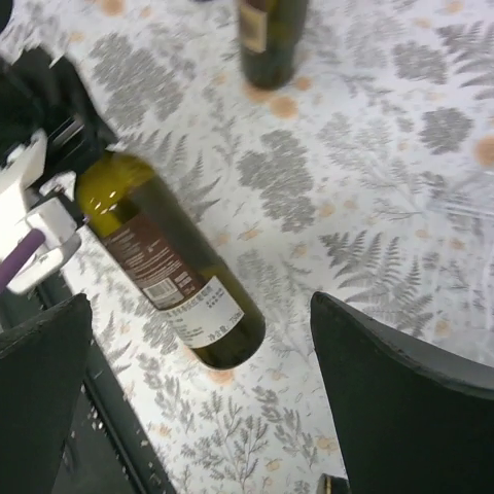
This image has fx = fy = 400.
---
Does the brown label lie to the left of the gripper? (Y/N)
Y
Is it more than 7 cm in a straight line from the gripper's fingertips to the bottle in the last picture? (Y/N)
Y
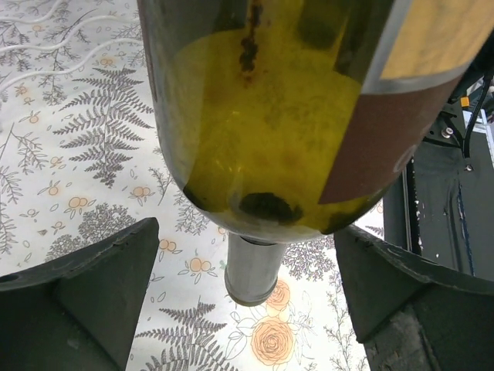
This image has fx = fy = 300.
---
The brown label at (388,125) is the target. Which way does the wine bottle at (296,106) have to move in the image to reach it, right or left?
right
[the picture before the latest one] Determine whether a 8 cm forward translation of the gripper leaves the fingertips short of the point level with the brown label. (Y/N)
Y
